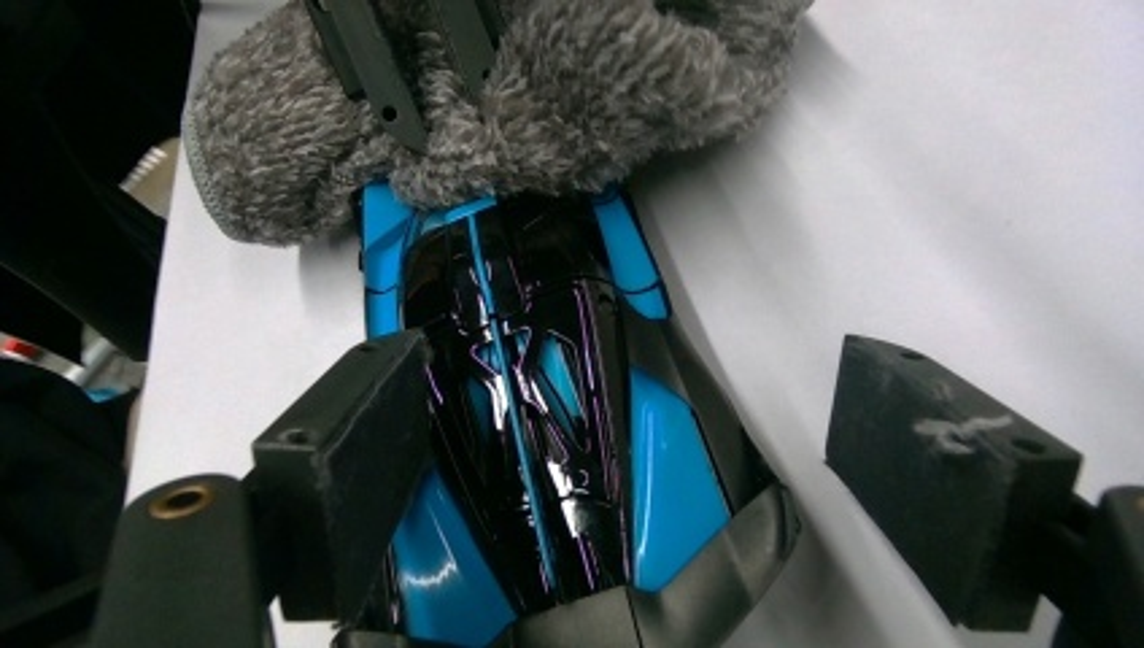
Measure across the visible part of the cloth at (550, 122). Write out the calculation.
Real size ≈ 13.9 cm
Opposite edges: (184, 122), (751, 122)
Size in pixels = 751 - 184 = 567 px
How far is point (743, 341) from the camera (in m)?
0.128
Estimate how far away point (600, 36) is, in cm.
11.2
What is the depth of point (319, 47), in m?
0.135
